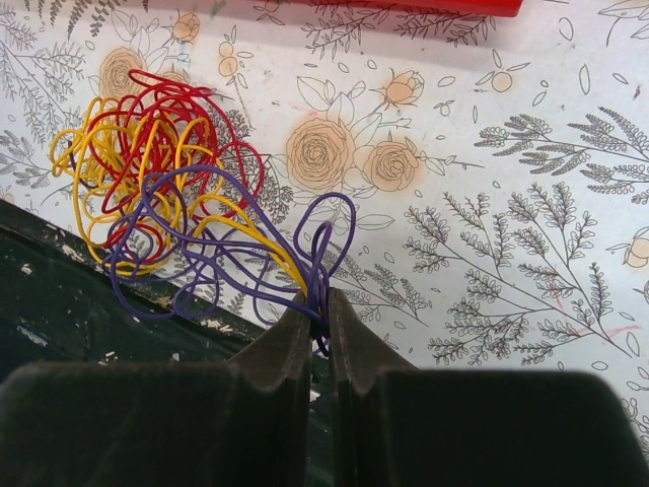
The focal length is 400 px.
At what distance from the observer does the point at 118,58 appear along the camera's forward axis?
0.26 meters

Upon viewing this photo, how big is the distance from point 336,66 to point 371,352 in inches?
6.90

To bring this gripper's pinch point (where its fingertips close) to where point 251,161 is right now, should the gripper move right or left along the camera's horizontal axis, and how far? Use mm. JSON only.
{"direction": "left", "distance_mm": 41}

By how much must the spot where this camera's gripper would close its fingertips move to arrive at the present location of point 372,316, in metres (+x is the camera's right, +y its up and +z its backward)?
(0.028, -0.018, -0.070)

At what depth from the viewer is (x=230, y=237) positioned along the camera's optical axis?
24.3 cm

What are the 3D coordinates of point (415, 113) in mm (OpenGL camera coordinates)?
(46, 69, -203)

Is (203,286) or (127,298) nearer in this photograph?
(203,286)

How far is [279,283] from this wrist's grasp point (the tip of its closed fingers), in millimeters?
90

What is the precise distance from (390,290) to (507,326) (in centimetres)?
6.0

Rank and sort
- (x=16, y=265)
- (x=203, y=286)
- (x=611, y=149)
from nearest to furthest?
1. (x=611, y=149)
2. (x=203, y=286)
3. (x=16, y=265)

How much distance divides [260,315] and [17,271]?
21.8 centimetres

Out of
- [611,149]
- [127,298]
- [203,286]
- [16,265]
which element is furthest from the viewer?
[16,265]

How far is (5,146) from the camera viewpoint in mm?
298

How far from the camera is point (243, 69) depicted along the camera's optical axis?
0.23m

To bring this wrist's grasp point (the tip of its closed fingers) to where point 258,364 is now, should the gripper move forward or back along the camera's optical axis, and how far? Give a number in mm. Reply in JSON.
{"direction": "back", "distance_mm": 70}

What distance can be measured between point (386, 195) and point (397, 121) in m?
0.04

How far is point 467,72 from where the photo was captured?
193 mm

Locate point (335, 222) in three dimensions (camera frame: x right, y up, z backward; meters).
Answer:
(0.006, 0.014, -0.221)

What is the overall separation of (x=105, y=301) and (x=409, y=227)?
22.2 cm

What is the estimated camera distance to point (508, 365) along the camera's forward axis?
199 mm

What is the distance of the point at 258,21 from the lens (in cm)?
22.6

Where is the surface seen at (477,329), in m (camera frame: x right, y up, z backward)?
(0.077, -0.041, -0.202)

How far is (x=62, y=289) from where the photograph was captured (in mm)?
299

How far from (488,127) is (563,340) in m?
0.11

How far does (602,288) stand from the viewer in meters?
0.18

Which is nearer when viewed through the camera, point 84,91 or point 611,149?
point 611,149

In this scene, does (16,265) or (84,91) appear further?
(16,265)
